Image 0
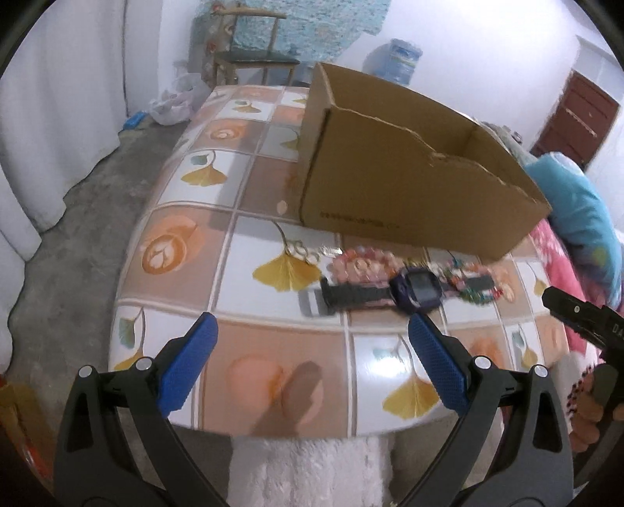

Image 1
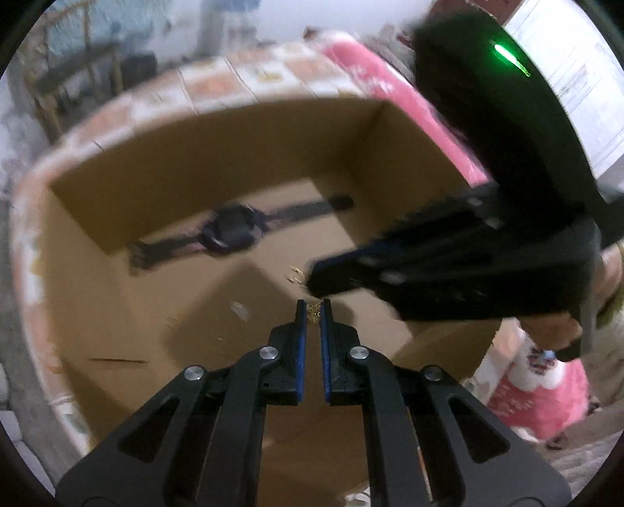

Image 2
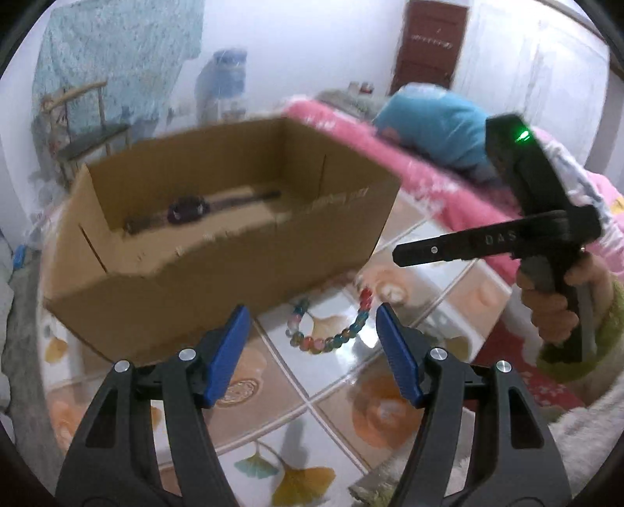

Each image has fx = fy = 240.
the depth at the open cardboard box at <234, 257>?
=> approximately 14.3 cm
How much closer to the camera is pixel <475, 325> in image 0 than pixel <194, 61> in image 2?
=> 101.3 cm
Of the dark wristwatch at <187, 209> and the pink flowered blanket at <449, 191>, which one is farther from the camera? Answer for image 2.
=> the pink flowered blanket
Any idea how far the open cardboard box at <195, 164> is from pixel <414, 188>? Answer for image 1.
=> approximately 20.3 cm
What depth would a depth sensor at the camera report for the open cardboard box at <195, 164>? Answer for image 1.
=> approximately 15.8 cm
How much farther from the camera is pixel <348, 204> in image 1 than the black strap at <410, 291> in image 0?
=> 7.3 cm
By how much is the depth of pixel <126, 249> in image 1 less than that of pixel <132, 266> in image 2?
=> 5.6 cm
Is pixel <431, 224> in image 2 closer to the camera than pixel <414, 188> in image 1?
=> no
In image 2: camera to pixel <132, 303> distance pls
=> approximately 11.1 cm
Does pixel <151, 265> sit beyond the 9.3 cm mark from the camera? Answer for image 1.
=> yes
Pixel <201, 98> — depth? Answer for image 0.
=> approximately 116.0 cm
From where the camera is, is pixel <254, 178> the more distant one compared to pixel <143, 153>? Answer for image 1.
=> yes
